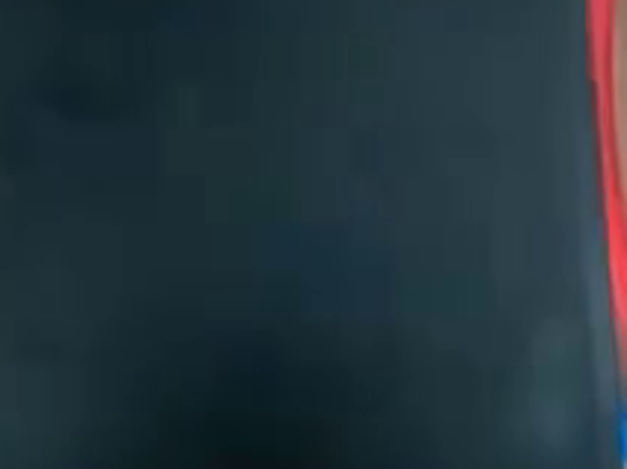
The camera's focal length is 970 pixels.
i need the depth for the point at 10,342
About 6 centimetres.
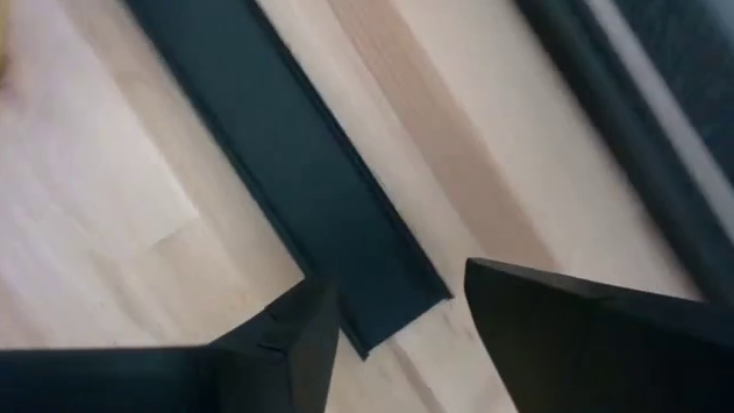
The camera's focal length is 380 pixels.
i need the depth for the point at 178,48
About 18 centimetres.
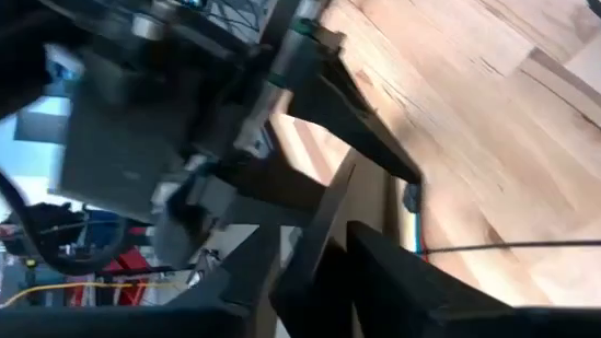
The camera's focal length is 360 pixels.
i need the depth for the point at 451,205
About 37 centimetres.
